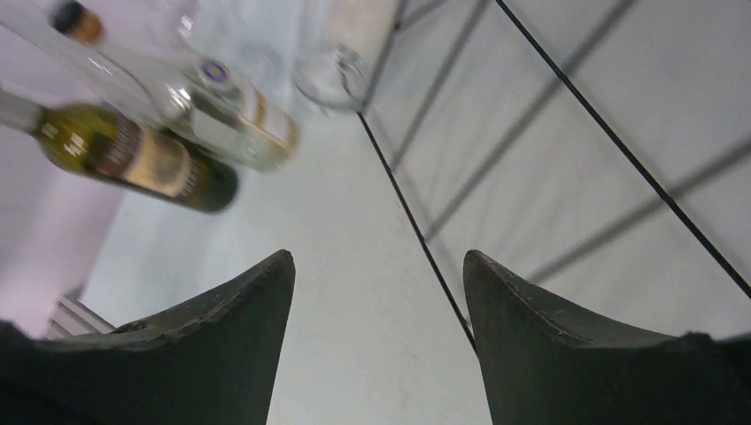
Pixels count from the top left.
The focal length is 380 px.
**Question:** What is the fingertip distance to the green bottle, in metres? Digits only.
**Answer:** 0.348

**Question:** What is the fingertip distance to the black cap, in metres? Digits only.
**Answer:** 0.322

